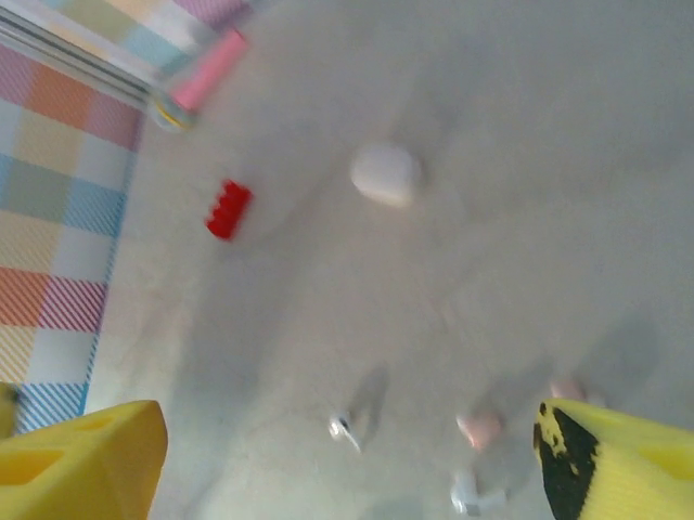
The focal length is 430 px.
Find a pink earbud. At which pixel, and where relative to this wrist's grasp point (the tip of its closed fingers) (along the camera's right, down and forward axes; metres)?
(479, 428), offset (0.084, 0.069, 0.170)

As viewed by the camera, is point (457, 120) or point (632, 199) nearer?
point (632, 199)

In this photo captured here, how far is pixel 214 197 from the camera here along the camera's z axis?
1.776ft

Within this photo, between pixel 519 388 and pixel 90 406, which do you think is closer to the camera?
pixel 519 388

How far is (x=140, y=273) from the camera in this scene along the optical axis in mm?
640

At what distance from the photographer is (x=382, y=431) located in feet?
1.01

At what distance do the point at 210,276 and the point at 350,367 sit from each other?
24.3 cm

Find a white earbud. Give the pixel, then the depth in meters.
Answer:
[347,430], 0.315 meters

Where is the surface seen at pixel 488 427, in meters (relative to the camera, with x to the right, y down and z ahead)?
(0.090, 0.102, 0.260)

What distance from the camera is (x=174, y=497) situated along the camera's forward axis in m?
0.46

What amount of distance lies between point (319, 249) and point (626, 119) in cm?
24.8

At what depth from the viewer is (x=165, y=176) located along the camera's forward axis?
25.78 inches

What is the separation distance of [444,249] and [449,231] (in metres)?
0.01

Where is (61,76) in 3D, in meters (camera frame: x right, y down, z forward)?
(-0.491, -0.324, 0.738)

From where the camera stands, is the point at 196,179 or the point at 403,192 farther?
the point at 196,179

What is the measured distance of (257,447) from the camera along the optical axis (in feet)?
1.28

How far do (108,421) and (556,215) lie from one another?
0.26 metres

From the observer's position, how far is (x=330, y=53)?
0.45m

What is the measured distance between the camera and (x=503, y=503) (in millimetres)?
245
